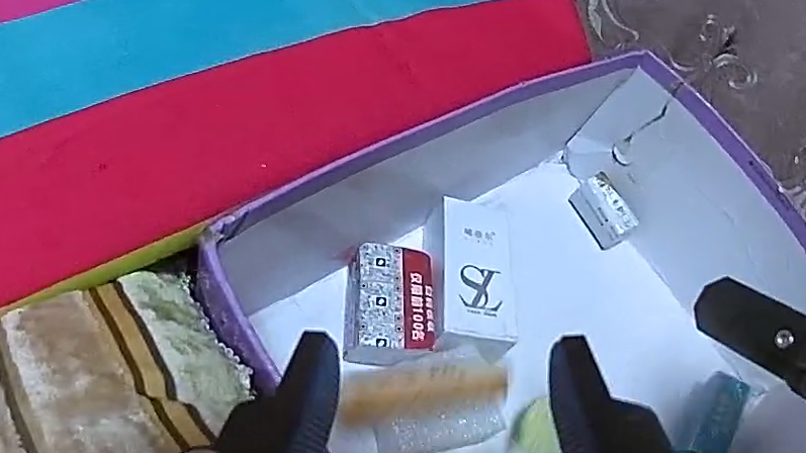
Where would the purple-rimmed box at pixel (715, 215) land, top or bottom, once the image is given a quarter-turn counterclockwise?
top
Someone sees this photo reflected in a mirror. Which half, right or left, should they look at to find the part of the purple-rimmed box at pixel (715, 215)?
left
